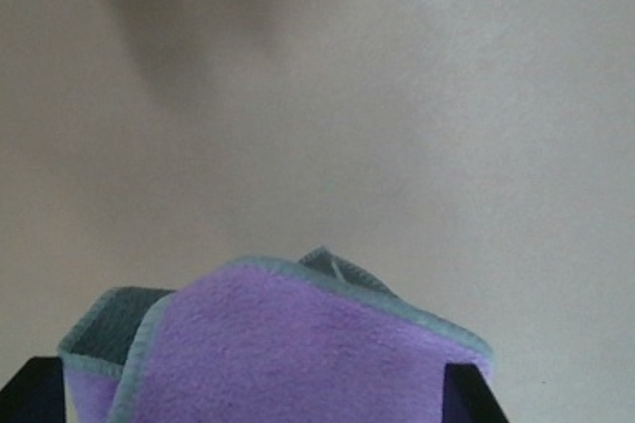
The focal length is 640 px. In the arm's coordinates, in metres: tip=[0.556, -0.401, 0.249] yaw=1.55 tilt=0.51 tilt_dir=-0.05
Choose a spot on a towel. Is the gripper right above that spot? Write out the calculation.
Towel: pixel (274, 412)
Going straight down, the gripper lands at: (262, 293)
Error right in the image ≈ 0.003 m
Error up in the image ≈ -0.022 m
Image right, in the arm's axes = (cos(yaw), sin(yaw)) = (cos(1.55), sin(1.55)) = (0.021, 1.000)
Image up, in the arm's axes = (-sin(yaw), cos(yaw)) = (-1.000, 0.021)
Move = error right × image right + error up × image up = 0.003 × (0.021, 1.000) + (-0.022) × (-1.000, 0.021) = (0.022, 0.003) m
New position = tip + move = (0.556, -0.401) + (0.022, 0.003) = (0.578, -0.398) m
Distance to move = √(0.022² + 0.003²) = 0.022 m
Lined up (within 0.02 m)? 0.022 ≥ 0.02, so no
